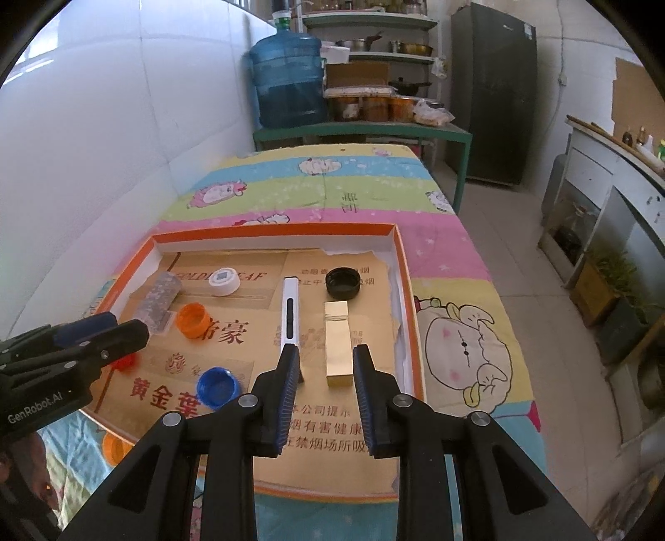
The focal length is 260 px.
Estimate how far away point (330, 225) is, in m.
0.250
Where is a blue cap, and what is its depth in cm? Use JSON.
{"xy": [218, 387], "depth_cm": 16.0}
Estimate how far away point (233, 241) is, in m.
0.271
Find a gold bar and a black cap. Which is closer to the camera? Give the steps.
Gold bar: pixel (339, 341), depth ≈ 16.9 cm
Black cap: pixel (343, 283), depth ≈ 22.2 cm
Compare the depths: 16.9 < 22.2
Answer: gold bar
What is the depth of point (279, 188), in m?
0.400
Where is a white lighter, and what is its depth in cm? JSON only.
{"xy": [290, 312], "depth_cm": 17.7}
